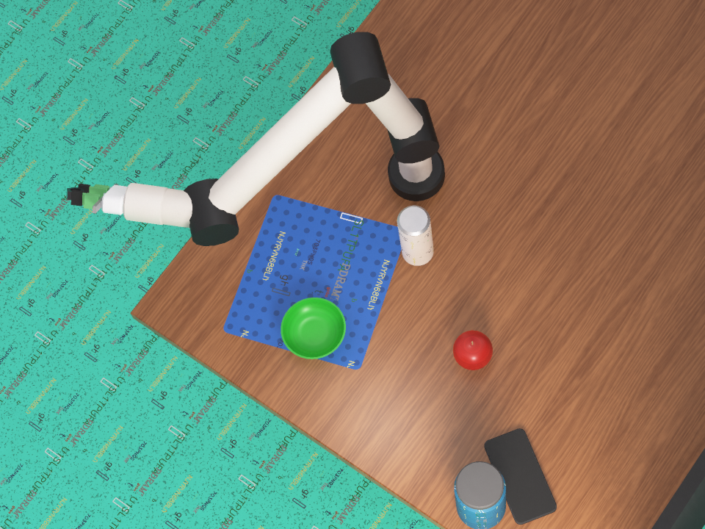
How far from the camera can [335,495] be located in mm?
3204

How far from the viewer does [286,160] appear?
2395 millimetres

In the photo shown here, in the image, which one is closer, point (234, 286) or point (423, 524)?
point (234, 286)

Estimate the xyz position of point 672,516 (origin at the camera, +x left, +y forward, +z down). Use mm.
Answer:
(-411, 2057, 324)

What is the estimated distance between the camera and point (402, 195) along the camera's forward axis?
2.692m

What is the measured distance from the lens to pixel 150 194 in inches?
96.32

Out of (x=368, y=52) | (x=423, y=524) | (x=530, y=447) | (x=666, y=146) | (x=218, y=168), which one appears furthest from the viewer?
(x=218, y=168)

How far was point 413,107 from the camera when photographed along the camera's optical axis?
2.497 m

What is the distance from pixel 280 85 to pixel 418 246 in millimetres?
1093

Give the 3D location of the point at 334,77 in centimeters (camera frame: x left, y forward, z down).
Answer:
(2.6, 233.5, -27.3)

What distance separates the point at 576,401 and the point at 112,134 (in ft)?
4.735

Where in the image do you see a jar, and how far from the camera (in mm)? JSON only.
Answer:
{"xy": [480, 495], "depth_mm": 2364}

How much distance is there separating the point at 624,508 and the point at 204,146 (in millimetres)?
1443

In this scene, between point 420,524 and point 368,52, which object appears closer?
point 368,52

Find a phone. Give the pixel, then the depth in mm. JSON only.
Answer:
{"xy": [521, 476], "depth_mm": 2499}

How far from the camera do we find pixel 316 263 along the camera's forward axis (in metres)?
2.677

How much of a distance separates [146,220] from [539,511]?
0.754 meters

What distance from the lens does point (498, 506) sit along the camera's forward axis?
2.381 m

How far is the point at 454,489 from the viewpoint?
7.846 ft
